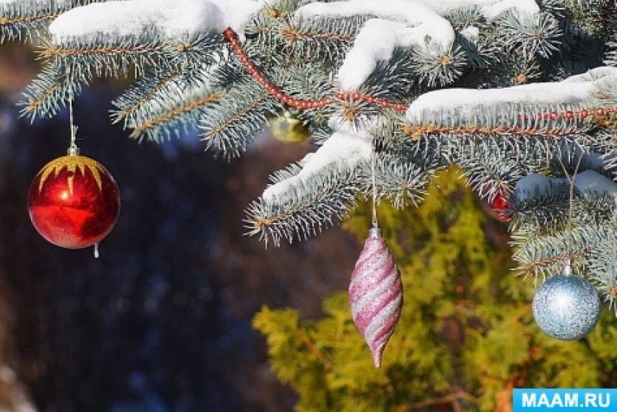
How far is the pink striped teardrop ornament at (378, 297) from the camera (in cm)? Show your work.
Edges: (375, 227), (375, 366)
Physical span ≈ 11.6 cm
Span in pixels = 366 − 227 = 139 px
Focal length ≈ 3020 px
Depth = focal length × physical span ÷ span in pixels = 3020 × 11.6 ÷ 139 = 252.0 cm
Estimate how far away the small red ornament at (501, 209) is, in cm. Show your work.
Edges: (501, 192), (501, 221)
Physical span ≈ 2.6 cm
Span in pixels = 221 − 192 = 29 px
Depth = focal length × physical span ÷ span in pixels = 3020 × 2.6 ÷ 29 = 270.8 cm
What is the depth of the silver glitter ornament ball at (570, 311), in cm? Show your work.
Edges: (532, 307), (601, 307)
Physical span ≈ 5.7 cm
Span in pixels = 601 − 532 = 69 px
Depth = focal length × physical span ÷ span in pixels = 3020 × 5.7 ÷ 69 = 249.5 cm
